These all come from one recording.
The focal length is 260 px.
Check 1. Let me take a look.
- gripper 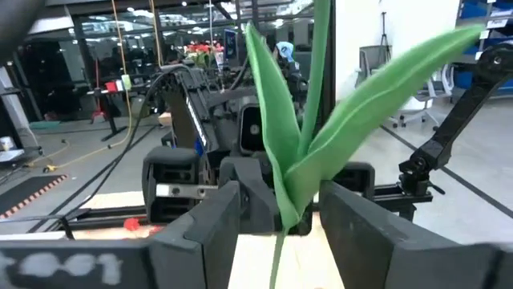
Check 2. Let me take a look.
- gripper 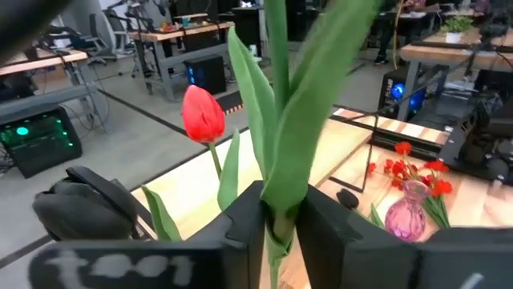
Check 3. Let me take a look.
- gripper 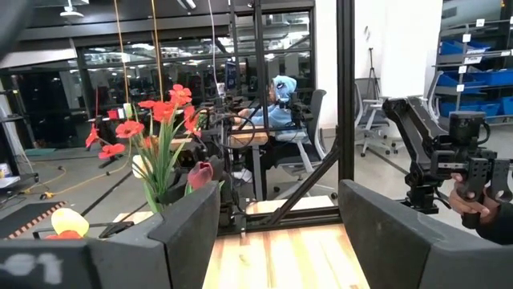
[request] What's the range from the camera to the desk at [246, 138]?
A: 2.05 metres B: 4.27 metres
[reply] A
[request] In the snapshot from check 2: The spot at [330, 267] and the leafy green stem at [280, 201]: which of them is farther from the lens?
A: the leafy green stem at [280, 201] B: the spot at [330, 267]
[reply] A
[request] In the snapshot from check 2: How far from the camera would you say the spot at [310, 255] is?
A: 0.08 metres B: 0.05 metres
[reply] A
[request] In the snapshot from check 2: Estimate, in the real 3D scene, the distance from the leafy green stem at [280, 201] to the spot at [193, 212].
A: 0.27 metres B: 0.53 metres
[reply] A
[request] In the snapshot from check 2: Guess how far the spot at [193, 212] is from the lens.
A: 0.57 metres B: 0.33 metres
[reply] B
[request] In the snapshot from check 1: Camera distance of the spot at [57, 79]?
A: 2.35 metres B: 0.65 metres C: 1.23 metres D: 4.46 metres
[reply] D
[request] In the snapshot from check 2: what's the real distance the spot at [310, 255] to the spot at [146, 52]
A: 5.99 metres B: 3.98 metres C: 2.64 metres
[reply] B
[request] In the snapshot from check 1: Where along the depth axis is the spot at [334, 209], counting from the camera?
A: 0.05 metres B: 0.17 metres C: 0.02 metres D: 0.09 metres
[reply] D
